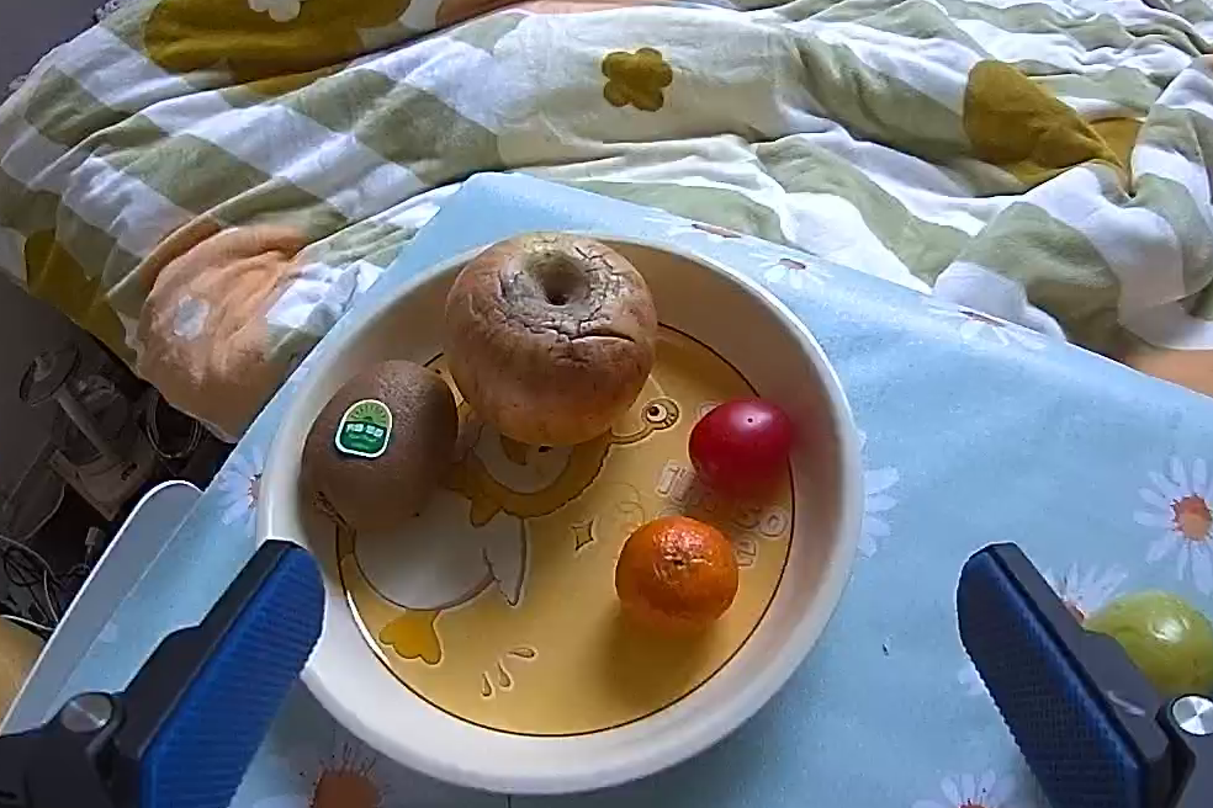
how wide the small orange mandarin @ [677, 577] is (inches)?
1.4 inches.
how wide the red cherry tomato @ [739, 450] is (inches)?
1.3 inches.
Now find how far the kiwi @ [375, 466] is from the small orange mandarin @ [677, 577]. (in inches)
4.1 inches.
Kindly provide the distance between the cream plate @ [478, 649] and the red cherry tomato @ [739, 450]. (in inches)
4.2 inches.
